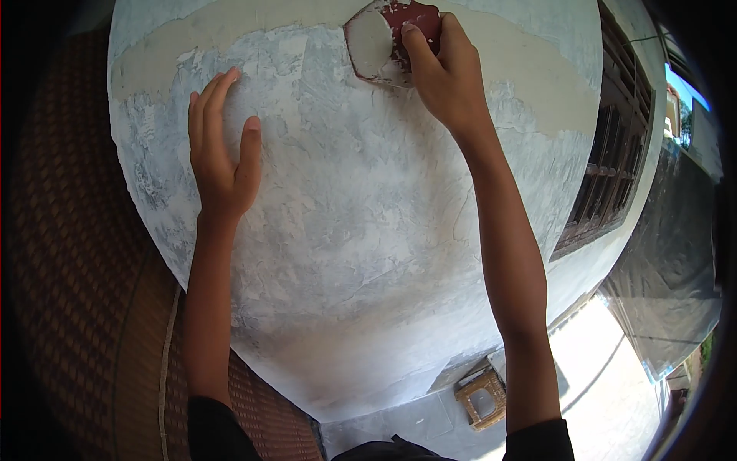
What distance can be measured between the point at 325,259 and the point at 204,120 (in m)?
0.249

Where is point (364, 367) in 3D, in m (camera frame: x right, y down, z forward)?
(-0.012, 0.402, 0.641)

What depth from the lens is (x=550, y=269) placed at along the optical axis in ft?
2.039

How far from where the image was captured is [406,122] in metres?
0.250

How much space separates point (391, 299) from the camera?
443mm

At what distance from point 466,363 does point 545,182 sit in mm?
995

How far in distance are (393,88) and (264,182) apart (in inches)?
7.05

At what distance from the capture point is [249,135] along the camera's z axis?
0.566 feet

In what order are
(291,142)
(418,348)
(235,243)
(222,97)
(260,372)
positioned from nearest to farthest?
(222,97) → (291,142) → (235,243) → (260,372) → (418,348)

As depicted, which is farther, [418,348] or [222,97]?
[418,348]

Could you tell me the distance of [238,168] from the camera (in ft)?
0.594

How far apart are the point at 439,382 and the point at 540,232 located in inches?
41.42

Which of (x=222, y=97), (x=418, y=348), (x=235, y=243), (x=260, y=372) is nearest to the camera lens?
(x=222, y=97)

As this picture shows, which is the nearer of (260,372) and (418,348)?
(260,372)

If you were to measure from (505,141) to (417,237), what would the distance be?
20.9 centimetres

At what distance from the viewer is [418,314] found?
0.514m

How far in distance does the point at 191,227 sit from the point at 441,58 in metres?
0.339

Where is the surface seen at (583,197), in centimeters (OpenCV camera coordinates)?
(73.2, -13.0, 54.2)

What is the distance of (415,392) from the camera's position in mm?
1112

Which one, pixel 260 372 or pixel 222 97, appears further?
pixel 260 372

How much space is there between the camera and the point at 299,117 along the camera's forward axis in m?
0.216

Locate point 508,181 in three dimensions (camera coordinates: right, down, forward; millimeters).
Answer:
(131, -51, 187)

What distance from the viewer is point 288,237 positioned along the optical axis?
303 mm
